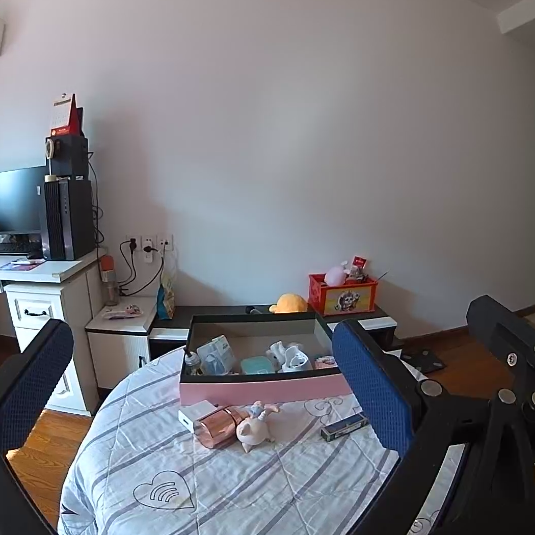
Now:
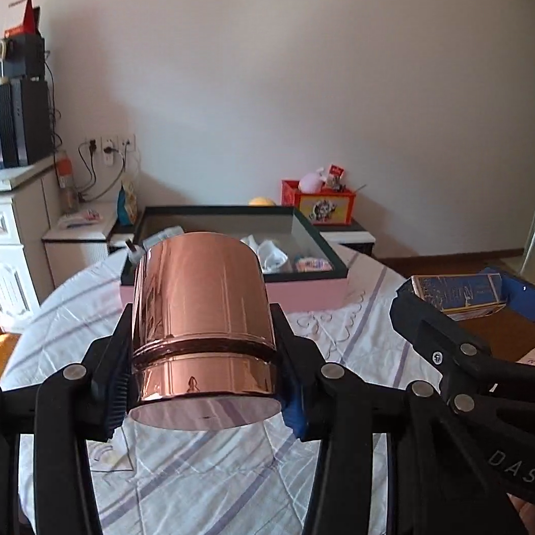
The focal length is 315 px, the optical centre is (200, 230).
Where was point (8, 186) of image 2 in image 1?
[58, 279]
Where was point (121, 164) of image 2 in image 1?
[159, 262]
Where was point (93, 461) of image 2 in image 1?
[162, 500]
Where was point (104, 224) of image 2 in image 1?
[145, 318]
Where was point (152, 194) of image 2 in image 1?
[189, 292]
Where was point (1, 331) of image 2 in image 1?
hidden
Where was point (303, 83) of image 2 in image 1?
[325, 181]
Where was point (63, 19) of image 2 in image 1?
[105, 120]
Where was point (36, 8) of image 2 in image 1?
[80, 109]
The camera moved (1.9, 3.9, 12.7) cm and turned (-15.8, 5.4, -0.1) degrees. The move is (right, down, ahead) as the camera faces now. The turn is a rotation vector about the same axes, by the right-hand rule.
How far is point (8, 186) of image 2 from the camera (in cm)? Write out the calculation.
In image 1: (58, 279)
Lens distortion: too large to triangulate
Estimated depth ≈ 97.2 cm
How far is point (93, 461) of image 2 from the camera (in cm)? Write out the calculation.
In image 1: (162, 500)
Lens distortion: too large to triangulate
Estimated depth ≈ 18.9 cm
